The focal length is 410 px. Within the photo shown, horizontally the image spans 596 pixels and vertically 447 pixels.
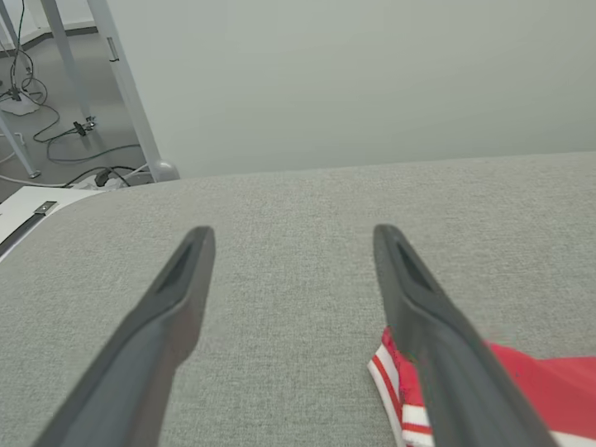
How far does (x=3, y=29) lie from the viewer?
83.02 inches

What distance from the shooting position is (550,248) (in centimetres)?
28.7

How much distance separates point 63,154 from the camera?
1.337m

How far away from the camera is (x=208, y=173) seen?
70.5 centimetres

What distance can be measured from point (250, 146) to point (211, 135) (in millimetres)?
68

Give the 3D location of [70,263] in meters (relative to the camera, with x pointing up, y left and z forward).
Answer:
(-0.035, 0.198, 0.342)

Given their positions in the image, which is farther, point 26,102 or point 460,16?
point 26,102

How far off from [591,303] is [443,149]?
0.408 meters

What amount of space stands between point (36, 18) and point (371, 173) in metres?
2.890

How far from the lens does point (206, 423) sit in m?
0.218

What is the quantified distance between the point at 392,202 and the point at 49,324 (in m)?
0.287

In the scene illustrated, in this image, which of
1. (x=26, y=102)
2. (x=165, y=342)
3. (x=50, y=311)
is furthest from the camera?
(x=26, y=102)

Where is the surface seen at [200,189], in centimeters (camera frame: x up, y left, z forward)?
(3.6, 10.0, 41.1)

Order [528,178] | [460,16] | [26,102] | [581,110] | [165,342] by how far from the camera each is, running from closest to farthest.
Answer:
[165,342] → [528,178] → [460,16] → [581,110] → [26,102]

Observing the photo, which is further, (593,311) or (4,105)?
(4,105)

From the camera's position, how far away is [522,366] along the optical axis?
207mm

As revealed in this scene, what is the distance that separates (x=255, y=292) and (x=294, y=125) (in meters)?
0.397

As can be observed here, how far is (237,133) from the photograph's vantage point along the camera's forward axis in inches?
25.44

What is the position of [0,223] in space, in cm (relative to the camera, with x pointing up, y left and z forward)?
(0.0, 57.2, 74.0)

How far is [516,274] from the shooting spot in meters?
0.271

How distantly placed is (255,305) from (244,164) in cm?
44.5

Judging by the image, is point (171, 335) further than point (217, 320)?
No

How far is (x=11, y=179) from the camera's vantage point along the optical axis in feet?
3.981
